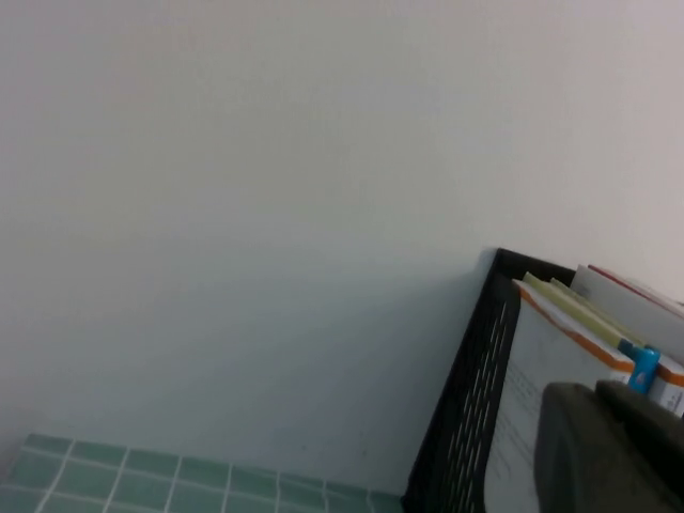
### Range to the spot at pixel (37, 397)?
Around 603 mm.

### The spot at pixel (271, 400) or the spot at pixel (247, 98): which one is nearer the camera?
The spot at pixel (247, 98).

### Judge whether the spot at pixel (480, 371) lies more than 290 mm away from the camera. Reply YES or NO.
YES.

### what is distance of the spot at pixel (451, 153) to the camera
Around 587 mm.

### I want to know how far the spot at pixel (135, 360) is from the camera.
Around 606 mm.

